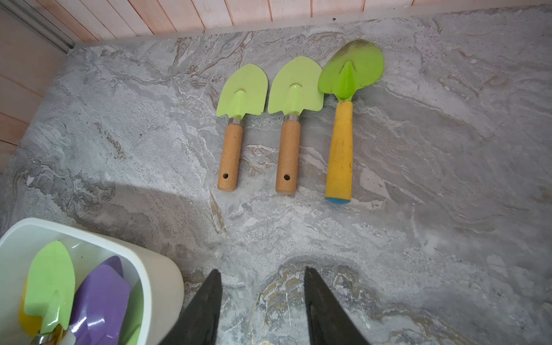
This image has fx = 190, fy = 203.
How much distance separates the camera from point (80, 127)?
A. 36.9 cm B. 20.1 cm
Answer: A
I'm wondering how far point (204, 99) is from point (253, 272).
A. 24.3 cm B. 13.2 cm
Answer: A
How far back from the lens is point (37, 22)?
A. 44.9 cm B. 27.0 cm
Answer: A
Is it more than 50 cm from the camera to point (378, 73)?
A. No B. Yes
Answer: A
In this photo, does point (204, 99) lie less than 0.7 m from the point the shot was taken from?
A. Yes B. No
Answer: A
